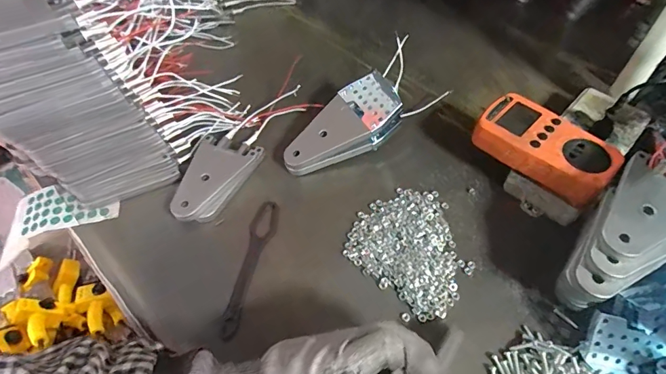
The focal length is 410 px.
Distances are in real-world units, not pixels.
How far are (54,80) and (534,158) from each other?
41.8 centimetres

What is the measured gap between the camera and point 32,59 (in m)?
0.312

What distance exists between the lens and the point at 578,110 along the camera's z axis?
47.5cm

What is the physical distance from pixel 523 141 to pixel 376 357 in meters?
0.258

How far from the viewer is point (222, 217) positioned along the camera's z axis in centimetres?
43.7

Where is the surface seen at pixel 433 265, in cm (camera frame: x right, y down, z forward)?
(9.4, 7.4, 38.7)

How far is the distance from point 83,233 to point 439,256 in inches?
14.70

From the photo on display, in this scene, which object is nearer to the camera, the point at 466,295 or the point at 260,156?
the point at 466,295

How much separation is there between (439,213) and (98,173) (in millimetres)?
352

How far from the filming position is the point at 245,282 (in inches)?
15.59

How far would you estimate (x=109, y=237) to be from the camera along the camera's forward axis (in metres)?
0.440

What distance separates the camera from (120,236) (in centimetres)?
43.9

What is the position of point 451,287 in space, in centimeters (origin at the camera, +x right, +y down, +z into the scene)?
(10.9, 9.3, 38.1)

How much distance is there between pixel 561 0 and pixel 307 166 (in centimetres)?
52.0

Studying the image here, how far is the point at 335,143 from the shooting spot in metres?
0.442

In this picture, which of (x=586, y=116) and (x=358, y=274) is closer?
(x=358, y=274)

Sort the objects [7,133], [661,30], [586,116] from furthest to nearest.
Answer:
1. [586,116]
2. [661,30]
3. [7,133]

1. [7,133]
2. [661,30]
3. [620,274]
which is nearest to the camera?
[620,274]

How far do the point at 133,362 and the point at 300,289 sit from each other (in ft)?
0.498

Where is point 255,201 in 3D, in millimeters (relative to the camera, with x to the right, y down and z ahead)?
(-83, 16, 445)

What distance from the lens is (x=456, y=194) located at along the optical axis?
1.453 feet

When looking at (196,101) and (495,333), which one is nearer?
(495,333)

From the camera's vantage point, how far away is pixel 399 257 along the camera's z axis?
392 millimetres
